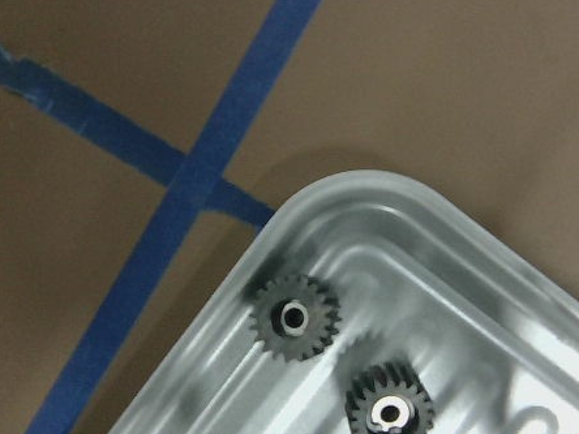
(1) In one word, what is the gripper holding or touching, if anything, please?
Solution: Nothing
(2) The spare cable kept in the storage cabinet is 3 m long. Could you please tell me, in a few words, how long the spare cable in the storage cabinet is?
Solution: 3 m
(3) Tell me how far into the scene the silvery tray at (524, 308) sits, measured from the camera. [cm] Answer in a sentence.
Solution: The silvery tray at (524, 308) sits 15.4 cm from the camera.
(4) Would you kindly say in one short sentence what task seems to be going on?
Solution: The robot seems to be picking up or sorting small gears.
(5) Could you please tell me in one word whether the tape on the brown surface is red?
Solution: No
